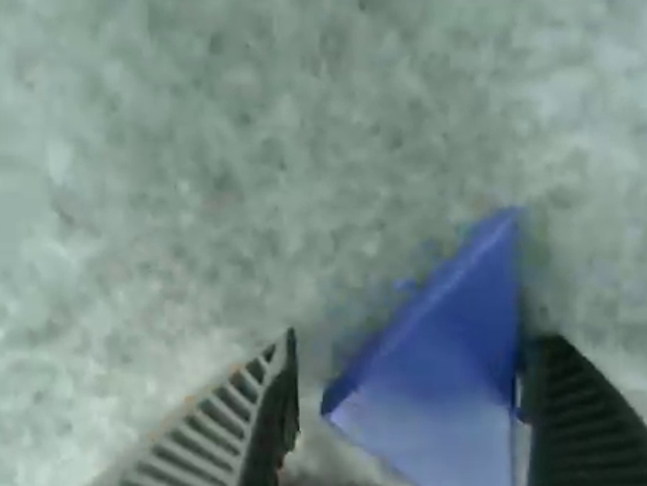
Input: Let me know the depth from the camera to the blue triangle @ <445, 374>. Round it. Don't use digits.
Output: Twelve centimetres
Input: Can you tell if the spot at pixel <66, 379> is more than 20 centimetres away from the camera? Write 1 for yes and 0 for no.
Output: 0
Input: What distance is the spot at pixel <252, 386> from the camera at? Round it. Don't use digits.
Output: Eleven centimetres
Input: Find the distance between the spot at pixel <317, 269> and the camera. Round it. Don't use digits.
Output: Twelve centimetres
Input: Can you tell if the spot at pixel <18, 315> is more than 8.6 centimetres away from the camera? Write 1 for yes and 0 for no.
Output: 1
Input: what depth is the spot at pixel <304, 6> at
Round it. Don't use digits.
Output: Eleven centimetres
